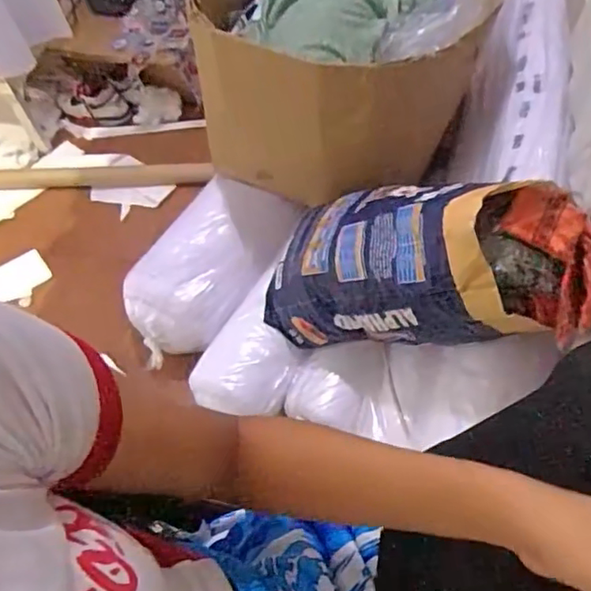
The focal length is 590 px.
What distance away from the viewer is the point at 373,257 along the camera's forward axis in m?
1.037

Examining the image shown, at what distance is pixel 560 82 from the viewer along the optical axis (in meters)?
1.236

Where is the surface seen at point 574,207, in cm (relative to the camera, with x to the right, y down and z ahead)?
(47.3, -14.9, 98.7)

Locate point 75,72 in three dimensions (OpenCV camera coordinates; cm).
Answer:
(-70.9, -71.9, 204.6)

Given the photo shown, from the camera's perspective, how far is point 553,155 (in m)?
1.208

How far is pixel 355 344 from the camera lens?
1.334 meters

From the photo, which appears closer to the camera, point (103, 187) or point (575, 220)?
point (575, 220)

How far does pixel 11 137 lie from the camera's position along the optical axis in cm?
213.8

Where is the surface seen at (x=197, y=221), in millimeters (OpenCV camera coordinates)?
(-245, -184, 1536)

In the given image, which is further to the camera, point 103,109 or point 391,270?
point 103,109

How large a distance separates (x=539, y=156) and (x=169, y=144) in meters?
1.319

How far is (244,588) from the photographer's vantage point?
395 millimetres

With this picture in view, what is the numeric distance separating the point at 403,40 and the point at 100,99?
3.993 ft

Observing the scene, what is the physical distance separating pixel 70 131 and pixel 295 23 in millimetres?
1153

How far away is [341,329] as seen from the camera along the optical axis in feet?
4.028

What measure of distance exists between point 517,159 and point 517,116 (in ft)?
0.311

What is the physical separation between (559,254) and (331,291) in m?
0.420

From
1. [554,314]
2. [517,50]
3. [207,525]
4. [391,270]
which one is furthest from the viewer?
[517,50]

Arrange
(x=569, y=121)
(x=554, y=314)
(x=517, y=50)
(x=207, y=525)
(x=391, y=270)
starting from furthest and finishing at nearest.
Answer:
(x=517, y=50) → (x=569, y=121) → (x=391, y=270) → (x=554, y=314) → (x=207, y=525)

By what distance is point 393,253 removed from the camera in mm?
1000

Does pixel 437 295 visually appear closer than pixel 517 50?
Yes

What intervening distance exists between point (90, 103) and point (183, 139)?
0.322m

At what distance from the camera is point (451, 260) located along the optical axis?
0.900 metres
